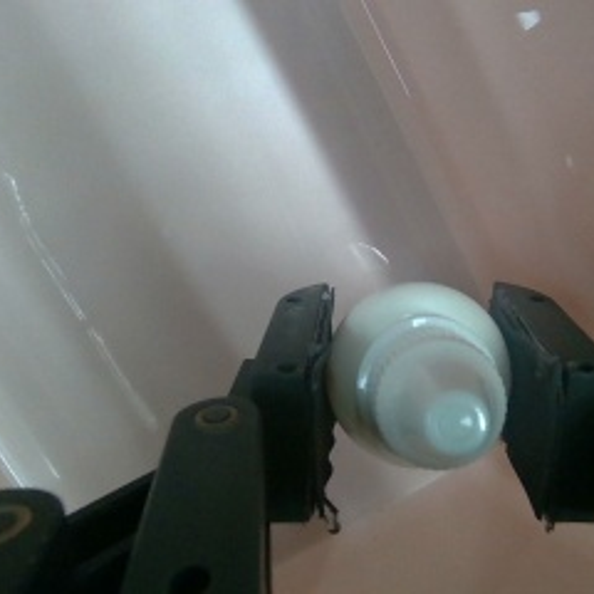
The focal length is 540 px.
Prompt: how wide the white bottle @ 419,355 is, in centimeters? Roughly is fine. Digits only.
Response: 3

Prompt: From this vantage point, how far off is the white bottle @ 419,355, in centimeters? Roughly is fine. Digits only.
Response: 8

